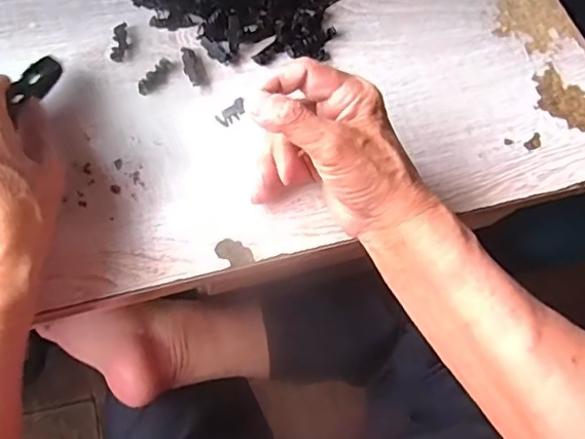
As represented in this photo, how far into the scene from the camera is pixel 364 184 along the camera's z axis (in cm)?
35.2

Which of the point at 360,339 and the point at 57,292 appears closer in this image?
the point at 57,292

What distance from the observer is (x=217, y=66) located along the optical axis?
449 mm

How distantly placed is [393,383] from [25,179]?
0.440 metres

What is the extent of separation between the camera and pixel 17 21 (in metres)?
0.432

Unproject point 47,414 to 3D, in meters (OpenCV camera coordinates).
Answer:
(-0.452, 0.360, 1.037)

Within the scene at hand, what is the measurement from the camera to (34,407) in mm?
1029

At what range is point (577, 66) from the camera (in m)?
0.517

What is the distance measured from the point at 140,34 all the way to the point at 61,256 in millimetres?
196

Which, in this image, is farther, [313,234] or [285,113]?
[313,234]

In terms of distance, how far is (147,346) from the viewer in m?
0.541

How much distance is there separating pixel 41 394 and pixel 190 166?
822mm

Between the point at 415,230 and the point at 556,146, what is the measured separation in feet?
0.623

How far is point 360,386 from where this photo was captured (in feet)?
2.072

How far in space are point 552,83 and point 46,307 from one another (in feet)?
1.424

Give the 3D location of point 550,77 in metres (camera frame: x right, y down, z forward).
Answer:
(0.211, -0.120, 0.506)

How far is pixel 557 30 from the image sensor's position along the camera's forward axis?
0.526 metres

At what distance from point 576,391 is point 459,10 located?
12.85 inches

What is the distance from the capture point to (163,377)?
21.19 inches

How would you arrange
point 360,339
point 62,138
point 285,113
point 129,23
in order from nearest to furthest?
point 285,113 → point 62,138 → point 129,23 → point 360,339

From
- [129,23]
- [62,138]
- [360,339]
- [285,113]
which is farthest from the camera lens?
[360,339]

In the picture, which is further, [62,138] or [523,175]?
[523,175]

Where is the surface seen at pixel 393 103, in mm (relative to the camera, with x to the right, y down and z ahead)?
(79, -94, 469)
